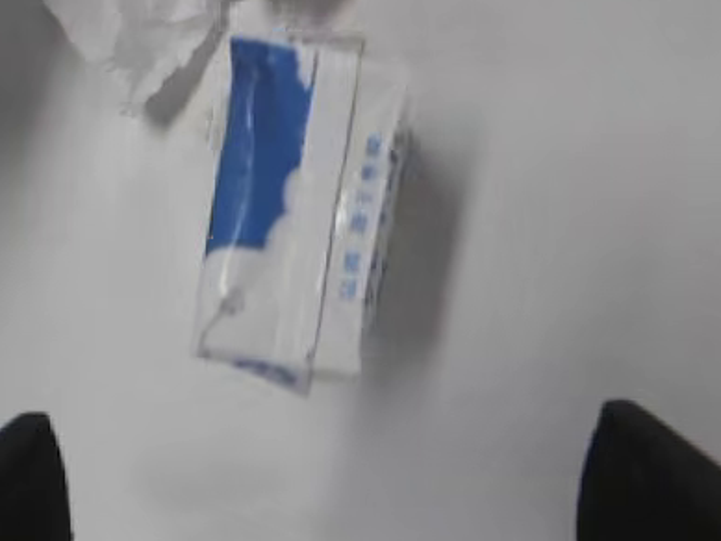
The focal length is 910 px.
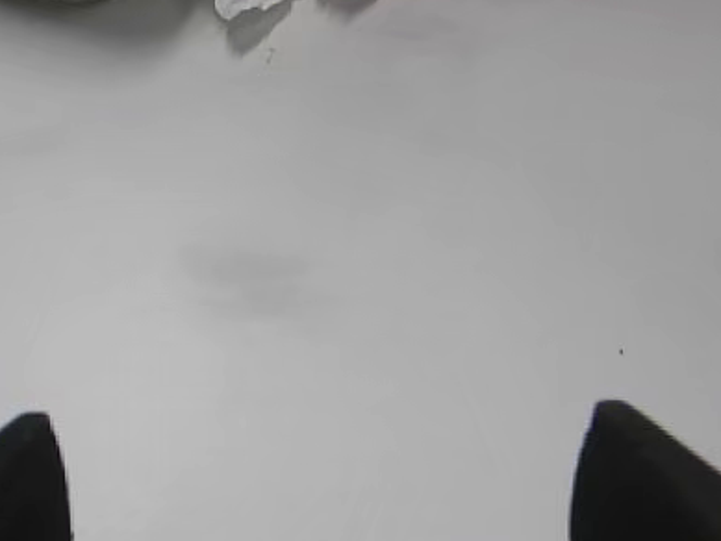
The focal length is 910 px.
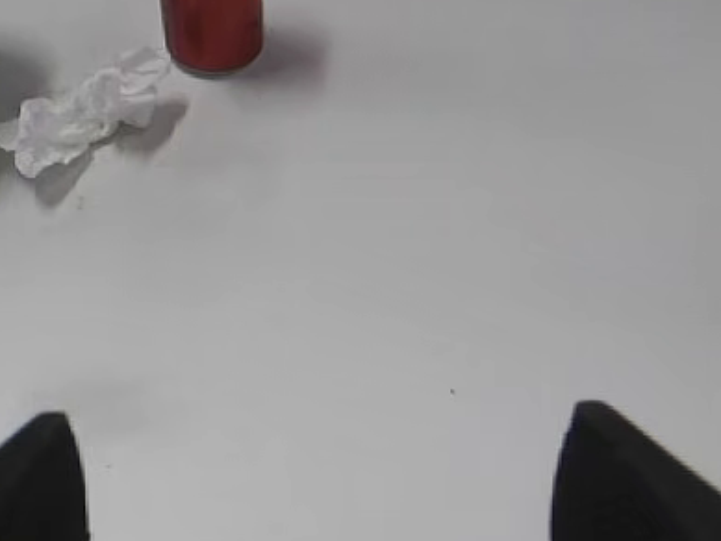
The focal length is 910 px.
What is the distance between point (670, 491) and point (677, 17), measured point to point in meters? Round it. 0.52 m
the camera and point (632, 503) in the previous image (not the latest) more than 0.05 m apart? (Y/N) Y
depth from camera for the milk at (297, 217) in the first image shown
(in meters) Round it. 0.18 m
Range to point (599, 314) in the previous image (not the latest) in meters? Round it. 0.36 m
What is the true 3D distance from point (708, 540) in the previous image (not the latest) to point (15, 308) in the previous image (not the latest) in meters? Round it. 0.31 m
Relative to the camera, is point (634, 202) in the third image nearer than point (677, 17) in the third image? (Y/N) Y
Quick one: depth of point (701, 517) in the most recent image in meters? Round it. 0.09 m
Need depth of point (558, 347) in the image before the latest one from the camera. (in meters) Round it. 0.36 m
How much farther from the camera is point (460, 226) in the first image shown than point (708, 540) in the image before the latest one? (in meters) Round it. 0.19 m
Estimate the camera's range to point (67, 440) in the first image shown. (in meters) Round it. 0.28 m
